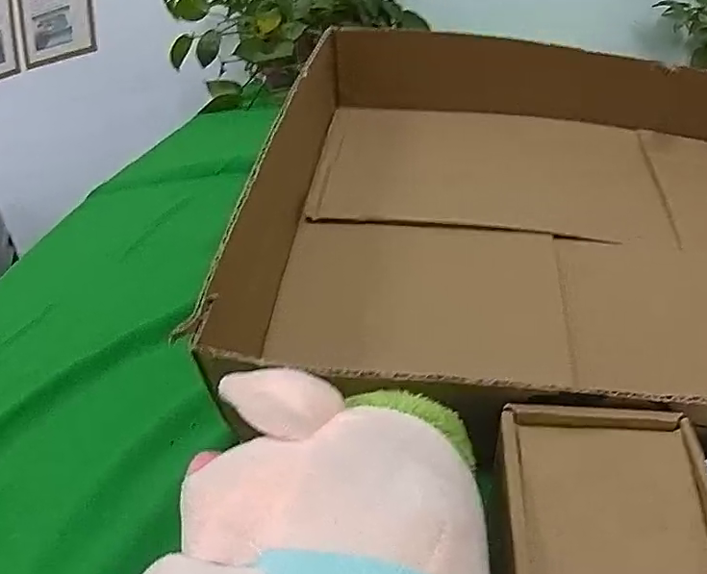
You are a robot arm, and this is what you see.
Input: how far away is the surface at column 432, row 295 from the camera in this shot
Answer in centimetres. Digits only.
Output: 33.4
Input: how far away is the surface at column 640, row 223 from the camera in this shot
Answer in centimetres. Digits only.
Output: 39.3
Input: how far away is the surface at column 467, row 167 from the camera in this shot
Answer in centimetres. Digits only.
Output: 43.8
